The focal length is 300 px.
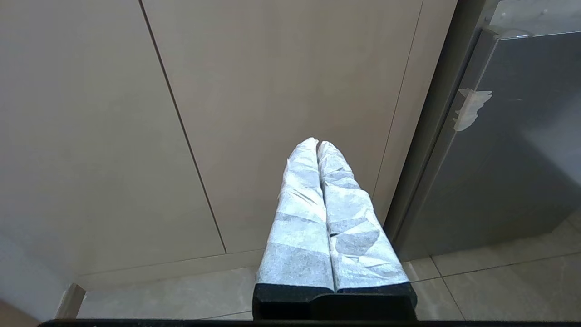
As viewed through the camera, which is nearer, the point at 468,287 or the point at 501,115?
the point at 501,115

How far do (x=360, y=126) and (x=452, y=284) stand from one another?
29.05 inches

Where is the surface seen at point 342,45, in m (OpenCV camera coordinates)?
(0.092, -0.215, 0.519)

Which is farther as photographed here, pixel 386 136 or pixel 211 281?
pixel 211 281

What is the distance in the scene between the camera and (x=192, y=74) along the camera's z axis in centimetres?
50.5

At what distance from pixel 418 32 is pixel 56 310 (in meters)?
1.171

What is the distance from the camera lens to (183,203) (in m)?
0.730

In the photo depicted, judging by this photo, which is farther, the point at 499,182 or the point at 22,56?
the point at 499,182

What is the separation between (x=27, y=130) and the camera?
1.700 feet

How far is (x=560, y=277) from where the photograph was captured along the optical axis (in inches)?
40.29

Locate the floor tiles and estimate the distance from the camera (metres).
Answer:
(499, 290), 0.995 metres

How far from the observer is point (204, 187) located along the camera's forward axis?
2.326 ft

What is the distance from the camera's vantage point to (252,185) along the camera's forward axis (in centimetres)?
73.6

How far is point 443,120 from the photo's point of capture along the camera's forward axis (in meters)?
0.663

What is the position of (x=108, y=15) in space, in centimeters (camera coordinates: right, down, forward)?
(-26.2, -22.0, 42.1)

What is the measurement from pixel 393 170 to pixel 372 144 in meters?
0.161

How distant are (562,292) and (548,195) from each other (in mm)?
385

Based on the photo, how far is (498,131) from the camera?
0.620 metres
